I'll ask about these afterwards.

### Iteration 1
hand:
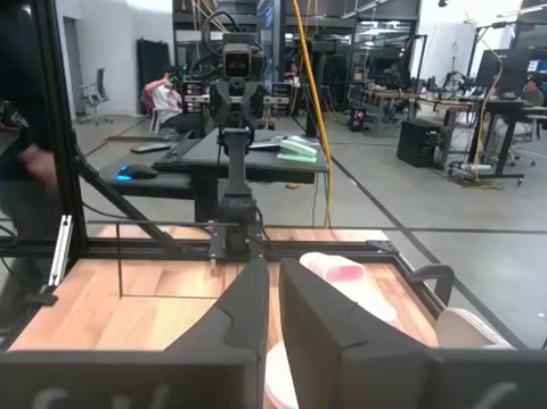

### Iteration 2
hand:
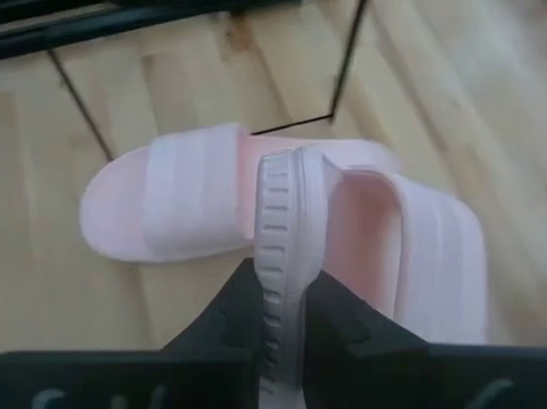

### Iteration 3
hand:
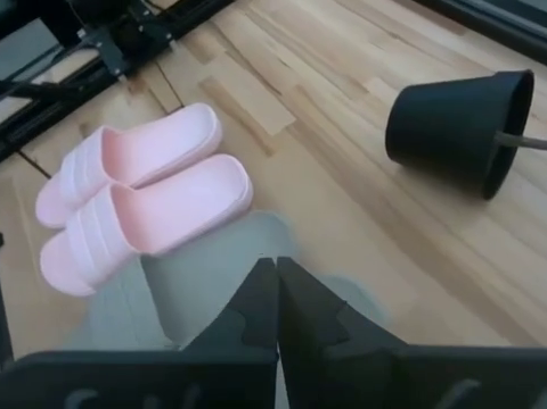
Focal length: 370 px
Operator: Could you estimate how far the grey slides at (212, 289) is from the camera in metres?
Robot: 0.34 meters
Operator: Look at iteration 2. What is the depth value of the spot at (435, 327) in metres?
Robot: 0.13 meters
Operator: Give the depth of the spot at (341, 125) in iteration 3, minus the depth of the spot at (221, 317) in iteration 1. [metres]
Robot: 0.41 meters
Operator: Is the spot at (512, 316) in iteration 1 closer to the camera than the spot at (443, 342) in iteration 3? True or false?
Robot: false
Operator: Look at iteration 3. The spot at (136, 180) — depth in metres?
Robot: 0.42 meters
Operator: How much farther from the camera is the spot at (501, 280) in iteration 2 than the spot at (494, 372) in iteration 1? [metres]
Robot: 0.32 meters
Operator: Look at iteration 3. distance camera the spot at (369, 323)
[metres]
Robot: 0.07 meters
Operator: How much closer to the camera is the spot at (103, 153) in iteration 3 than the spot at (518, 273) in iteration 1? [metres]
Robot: 2.20 meters
